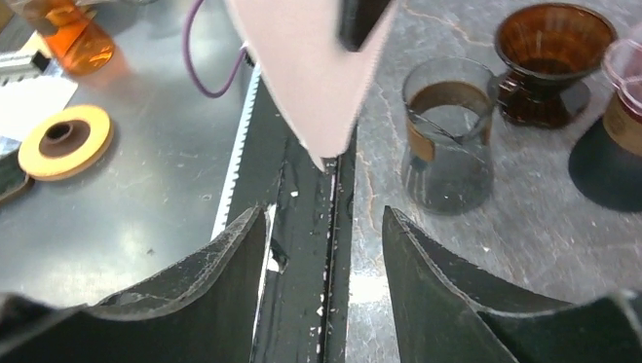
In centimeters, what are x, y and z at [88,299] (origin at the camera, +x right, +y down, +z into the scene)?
(-24.1, 12.2, 44.1)

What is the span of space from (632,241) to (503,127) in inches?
6.22

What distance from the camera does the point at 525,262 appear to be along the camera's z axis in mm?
364

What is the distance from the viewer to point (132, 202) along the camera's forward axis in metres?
0.50

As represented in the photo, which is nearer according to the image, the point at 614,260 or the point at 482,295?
the point at 482,295

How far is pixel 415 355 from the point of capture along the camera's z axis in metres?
0.10

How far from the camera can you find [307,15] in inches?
5.22

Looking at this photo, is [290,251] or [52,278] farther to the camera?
[52,278]

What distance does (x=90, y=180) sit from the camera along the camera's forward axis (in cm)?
53.2

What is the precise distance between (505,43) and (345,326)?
31.3cm

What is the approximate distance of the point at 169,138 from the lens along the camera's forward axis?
1.767 ft

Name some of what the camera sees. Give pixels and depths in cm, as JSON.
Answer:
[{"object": "dark server", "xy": [638, 165], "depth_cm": 32.3}, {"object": "dripper", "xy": [552, 51], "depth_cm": 42.7}, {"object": "filter", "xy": [302, 41], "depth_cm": 13.4}]

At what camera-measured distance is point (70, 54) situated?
641mm

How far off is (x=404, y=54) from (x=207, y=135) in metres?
0.27

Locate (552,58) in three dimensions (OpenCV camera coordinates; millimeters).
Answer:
(245, -130, 432)

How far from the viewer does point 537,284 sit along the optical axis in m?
0.35

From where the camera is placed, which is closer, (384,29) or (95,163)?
(384,29)

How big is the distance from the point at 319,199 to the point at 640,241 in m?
0.29
